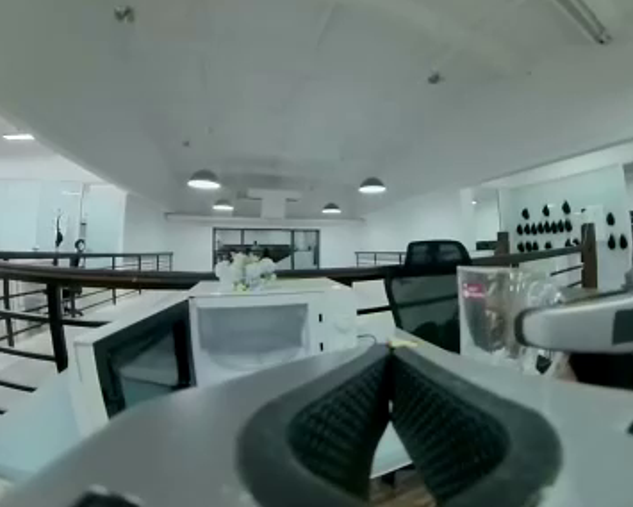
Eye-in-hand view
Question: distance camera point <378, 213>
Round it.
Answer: 646 centimeters.

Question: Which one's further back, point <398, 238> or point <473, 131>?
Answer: Point <398, 238>.

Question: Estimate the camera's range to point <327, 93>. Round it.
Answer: 382 centimeters.

